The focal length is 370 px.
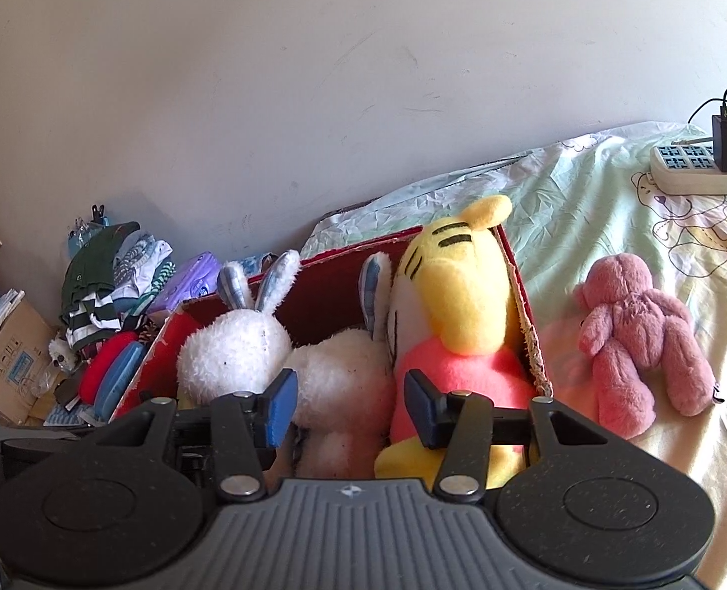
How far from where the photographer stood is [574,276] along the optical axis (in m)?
0.33

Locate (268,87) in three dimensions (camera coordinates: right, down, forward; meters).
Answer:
(-0.168, -0.371, 0.580)

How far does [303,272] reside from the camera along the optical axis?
0.29m

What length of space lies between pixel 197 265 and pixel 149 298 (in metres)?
0.13

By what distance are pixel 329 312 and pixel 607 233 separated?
31.5 centimetres

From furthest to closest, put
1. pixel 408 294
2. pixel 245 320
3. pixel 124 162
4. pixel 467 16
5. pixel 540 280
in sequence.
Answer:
pixel 124 162 > pixel 467 16 > pixel 540 280 > pixel 245 320 > pixel 408 294

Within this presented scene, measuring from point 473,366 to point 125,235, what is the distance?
770 millimetres

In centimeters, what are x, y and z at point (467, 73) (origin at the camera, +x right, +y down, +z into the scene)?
(17.1, -35.8, 51.4)

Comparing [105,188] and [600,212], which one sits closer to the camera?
[600,212]

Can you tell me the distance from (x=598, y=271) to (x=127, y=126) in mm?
898

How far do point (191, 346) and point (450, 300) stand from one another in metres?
0.16

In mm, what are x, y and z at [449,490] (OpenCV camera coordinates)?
(15, 33, 56)

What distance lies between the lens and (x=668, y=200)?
345 millimetres

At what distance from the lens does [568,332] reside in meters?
0.29

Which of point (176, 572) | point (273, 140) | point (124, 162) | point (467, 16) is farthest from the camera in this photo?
point (124, 162)

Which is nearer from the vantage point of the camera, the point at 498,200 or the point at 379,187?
the point at 498,200

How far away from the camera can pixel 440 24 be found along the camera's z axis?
1.532 feet

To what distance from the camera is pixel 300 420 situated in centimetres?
18.9

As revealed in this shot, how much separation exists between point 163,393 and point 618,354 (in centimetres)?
36.6

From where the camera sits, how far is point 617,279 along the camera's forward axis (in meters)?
0.24

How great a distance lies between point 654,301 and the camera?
226 millimetres

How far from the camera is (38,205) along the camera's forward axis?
2.787 ft
